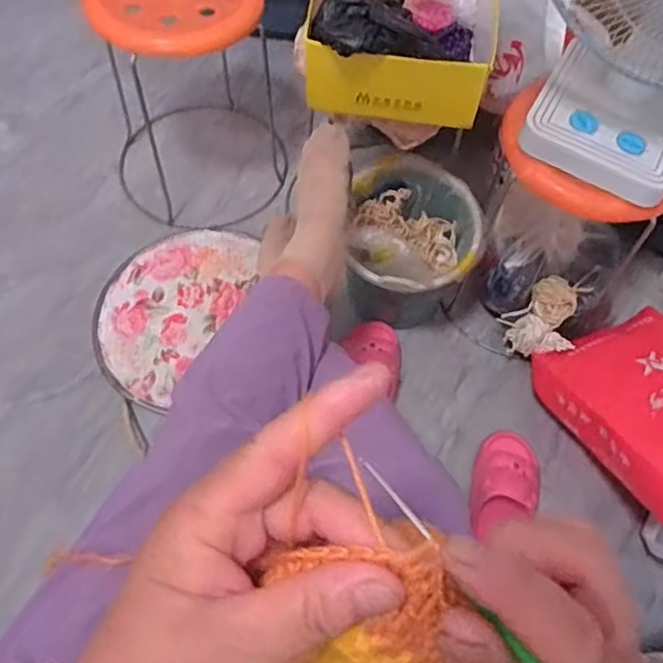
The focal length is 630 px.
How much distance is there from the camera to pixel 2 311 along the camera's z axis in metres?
1.252

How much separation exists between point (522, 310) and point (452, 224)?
0.209 metres

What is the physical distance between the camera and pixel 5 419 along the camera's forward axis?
45.21 inches

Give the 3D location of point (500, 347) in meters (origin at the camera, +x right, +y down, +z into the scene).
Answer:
(0.326, 0.027, 1.194)

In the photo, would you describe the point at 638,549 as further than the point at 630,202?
Yes

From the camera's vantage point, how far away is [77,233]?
1.301 meters

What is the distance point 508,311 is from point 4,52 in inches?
53.05

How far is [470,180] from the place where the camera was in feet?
4.192

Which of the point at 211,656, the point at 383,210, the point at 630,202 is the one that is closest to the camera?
the point at 211,656

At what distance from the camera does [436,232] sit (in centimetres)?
108.6

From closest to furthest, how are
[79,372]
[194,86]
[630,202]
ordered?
[630,202] → [79,372] → [194,86]

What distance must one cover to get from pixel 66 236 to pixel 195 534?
4.001 feet

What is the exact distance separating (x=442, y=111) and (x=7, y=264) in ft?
3.004

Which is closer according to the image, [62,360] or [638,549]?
[638,549]

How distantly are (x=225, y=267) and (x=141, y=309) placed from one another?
129 mm

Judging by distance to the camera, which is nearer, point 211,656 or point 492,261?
point 211,656

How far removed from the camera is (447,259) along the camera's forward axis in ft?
3.551

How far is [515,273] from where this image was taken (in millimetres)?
1125

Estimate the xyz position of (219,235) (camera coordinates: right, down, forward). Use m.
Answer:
(-0.166, -0.148, 0.962)

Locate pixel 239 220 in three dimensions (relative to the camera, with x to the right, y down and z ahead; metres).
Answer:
(-0.190, -0.240, 1.342)

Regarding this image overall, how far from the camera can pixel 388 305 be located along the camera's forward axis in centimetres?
116.3

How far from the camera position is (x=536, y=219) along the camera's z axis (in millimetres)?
1132

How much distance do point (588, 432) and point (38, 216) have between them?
44.41 inches
